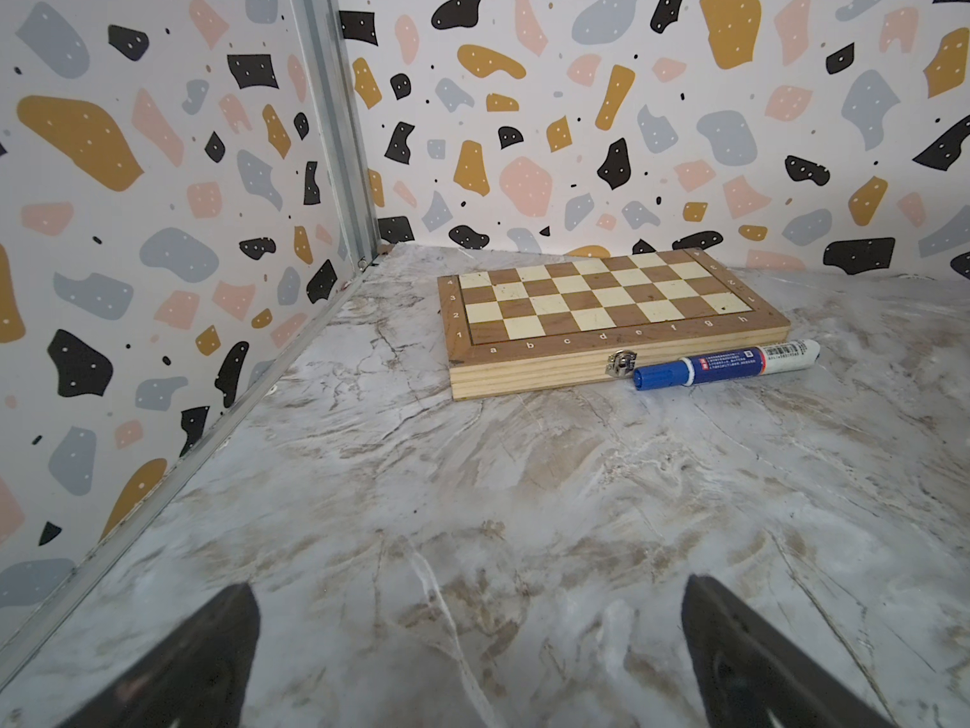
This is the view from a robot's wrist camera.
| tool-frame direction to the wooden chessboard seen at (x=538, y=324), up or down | Down. |
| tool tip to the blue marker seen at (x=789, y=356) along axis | 201 mm. |
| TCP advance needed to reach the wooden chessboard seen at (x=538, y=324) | 228 mm. |
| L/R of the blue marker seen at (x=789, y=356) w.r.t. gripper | Right. |
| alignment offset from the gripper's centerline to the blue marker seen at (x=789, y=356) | Right 219 mm, down 38 mm. |
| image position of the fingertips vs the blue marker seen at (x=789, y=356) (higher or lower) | Lower. |
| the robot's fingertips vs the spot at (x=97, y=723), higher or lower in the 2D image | Higher. |
